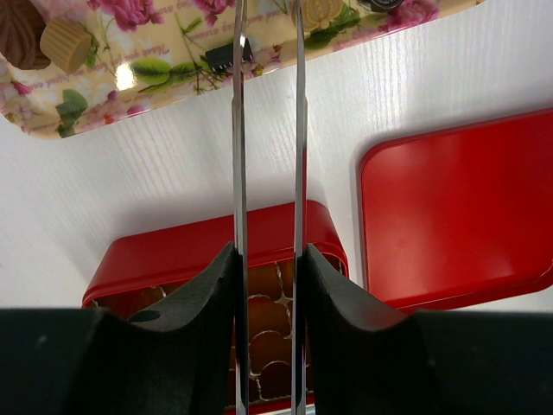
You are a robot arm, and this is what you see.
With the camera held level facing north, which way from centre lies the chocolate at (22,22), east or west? west
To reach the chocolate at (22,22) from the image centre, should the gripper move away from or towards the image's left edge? towards
